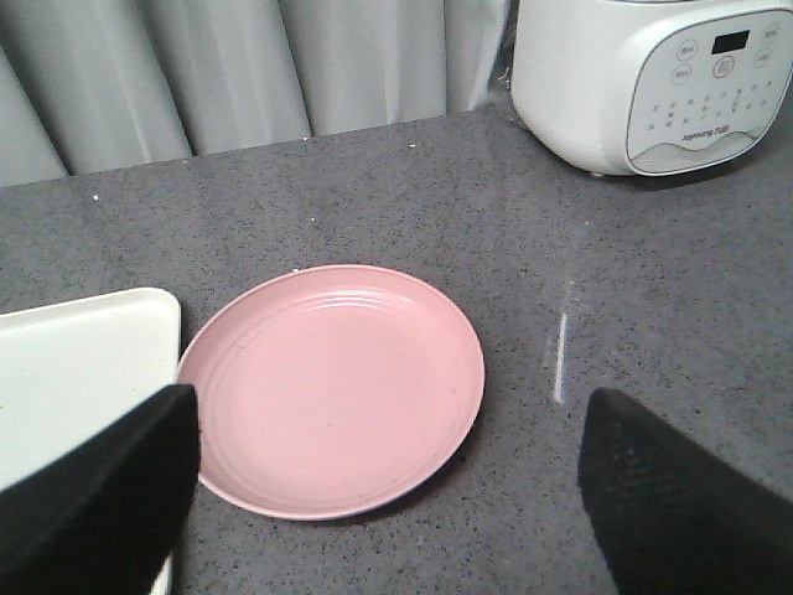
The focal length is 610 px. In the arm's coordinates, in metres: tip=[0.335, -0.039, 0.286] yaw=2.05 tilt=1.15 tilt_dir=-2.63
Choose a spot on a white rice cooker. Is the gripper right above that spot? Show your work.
White rice cooker: at (646, 79)
Spot straight below the gripper: below the picture
Error right in the picture ≈ 0.188 m
Error up in the picture ≈ 0.379 m
Picture right, in the arm's axes = (cos(yaw), sin(yaw)) = (cos(2.05), sin(2.05)) = (-0.461, 0.887)
Picture up, in the arm's axes = (-sin(yaw), cos(yaw)) = (-0.887, -0.461)
Move = error right × picture right + error up × picture up = 0.188 × (-0.461, 0.887) + 0.379 × (-0.887, -0.461) = (-0.423, -0.008) m
Goal = tip + move = (0.335, -0.039) + (-0.423, -0.008) = (-0.088, -0.047) m
Length of the move = √((-0.423)² + (-0.008)²) = 0.423 m
Lined up (within 0.02 m)? 0.423 ≥ 0.02, so no
